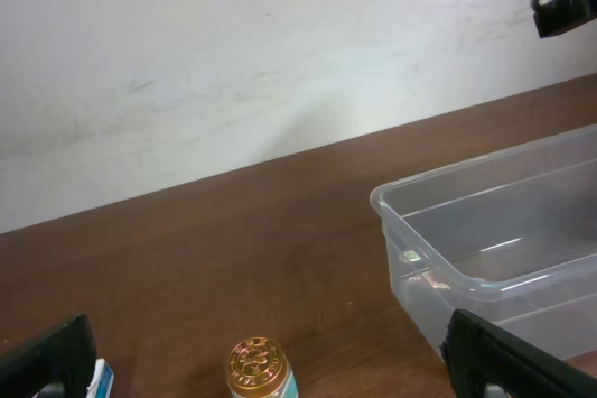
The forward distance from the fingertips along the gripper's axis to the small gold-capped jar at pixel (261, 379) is 0.08 metres.
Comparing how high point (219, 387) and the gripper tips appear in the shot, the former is lower.
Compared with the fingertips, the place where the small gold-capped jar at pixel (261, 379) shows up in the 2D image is lower.
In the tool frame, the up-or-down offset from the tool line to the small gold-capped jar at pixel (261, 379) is 0.12 metres down.
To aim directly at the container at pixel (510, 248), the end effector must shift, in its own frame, down.
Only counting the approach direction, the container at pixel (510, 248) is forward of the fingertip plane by 0.22 metres.
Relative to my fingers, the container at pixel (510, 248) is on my right.
